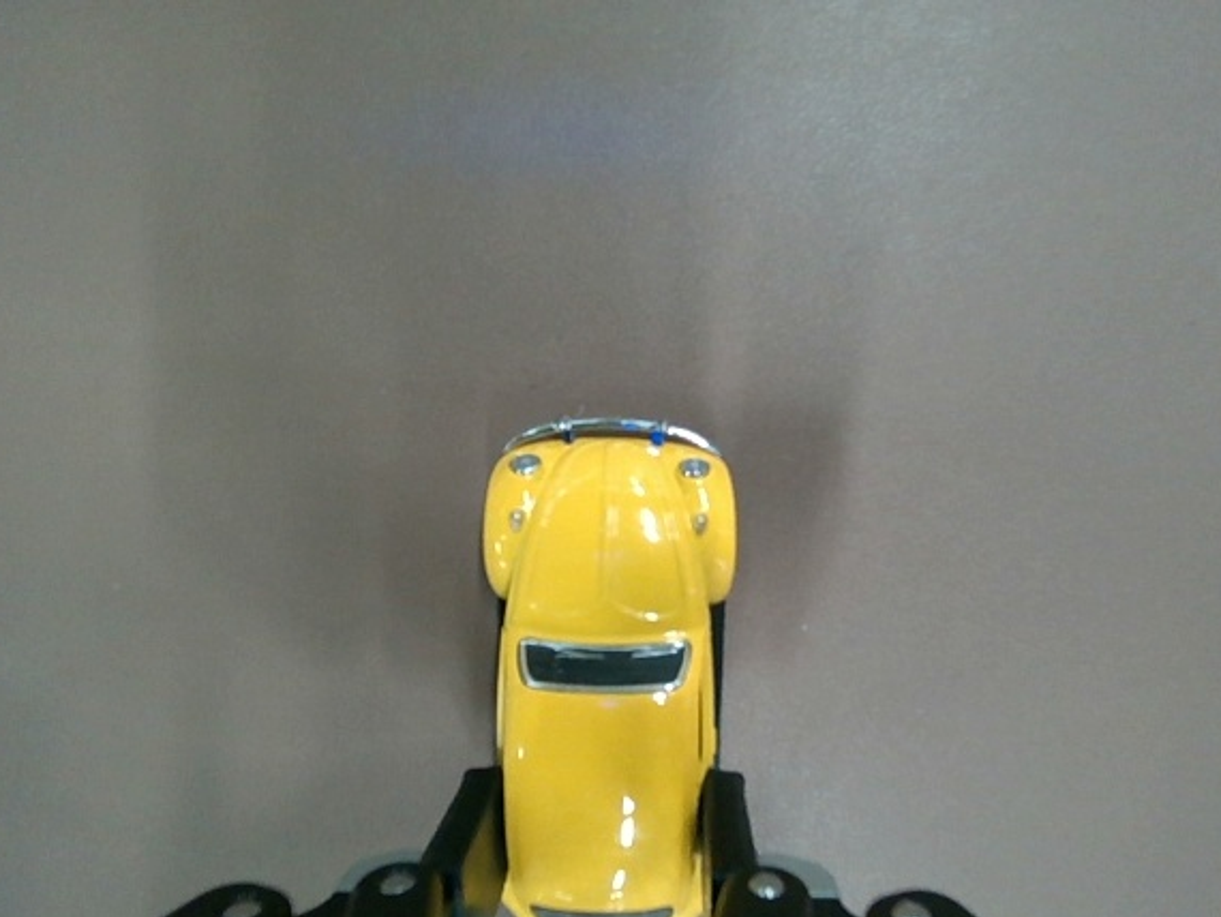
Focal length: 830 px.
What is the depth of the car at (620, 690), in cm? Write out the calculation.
Physical size ≈ 3.9 cm
Opposite edges: (498, 690), (718, 690)
Size in pixels = 718 - 498 = 220 px
Depth = focal length · physical size / size in pixels = 830 · 3.9 / 220 = 14.7 cm
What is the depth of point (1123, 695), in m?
0.17
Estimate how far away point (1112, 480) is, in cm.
16.7
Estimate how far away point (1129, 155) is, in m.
0.16
